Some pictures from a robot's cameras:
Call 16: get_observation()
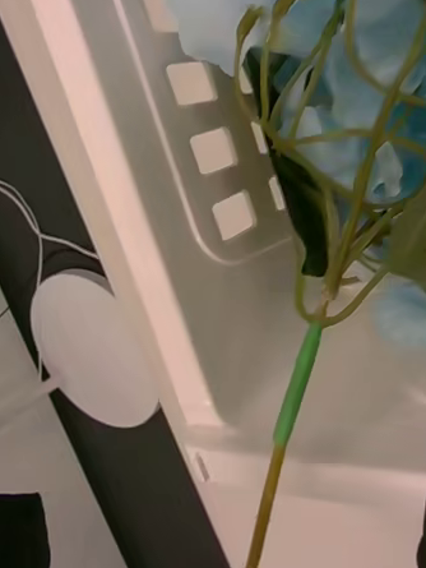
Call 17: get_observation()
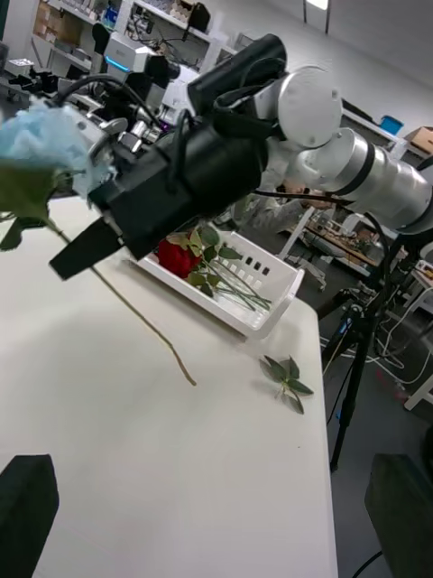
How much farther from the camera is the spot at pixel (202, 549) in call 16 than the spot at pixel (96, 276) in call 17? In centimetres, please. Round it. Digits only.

111

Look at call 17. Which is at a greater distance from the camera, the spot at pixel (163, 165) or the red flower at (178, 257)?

red flower at (178, 257)

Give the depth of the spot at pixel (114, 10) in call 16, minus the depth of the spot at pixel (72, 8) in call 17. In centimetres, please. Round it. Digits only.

-531

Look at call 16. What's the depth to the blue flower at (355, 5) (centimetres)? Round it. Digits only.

11

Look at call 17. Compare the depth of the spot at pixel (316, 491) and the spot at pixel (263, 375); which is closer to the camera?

spot at pixel (316, 491)

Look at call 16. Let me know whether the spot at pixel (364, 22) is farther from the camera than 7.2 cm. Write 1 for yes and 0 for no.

1

